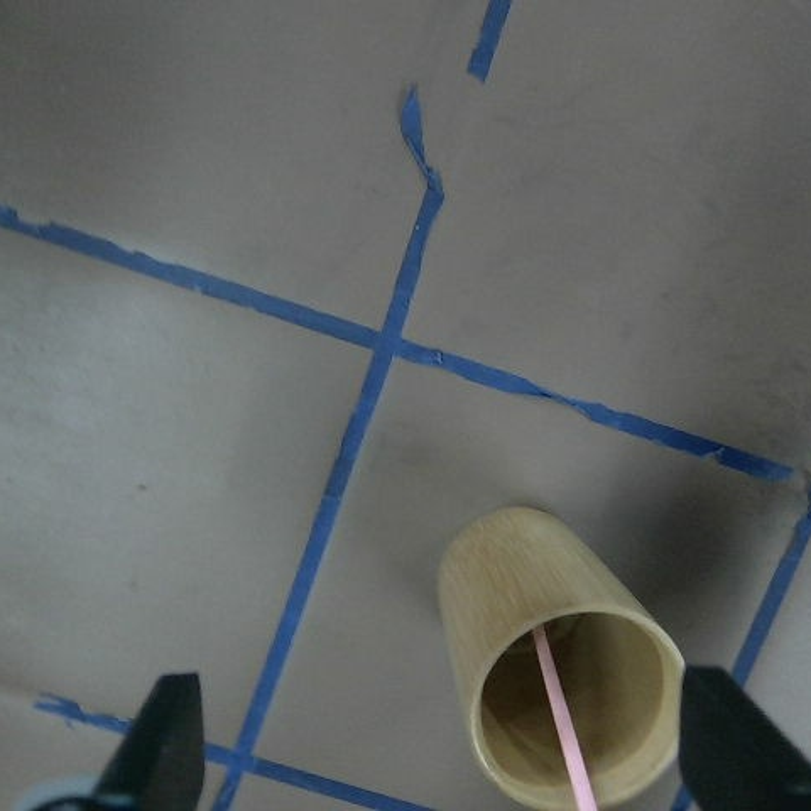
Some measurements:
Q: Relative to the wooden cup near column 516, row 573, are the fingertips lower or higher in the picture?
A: lower
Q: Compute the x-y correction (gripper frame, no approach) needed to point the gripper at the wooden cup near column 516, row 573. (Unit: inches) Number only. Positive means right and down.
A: 1.7, 1.0
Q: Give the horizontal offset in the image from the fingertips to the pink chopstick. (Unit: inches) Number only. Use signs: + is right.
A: 2.4
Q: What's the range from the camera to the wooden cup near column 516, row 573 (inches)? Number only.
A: 12.6
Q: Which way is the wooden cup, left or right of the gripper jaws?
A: right
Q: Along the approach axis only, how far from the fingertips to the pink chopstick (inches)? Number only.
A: 5.2
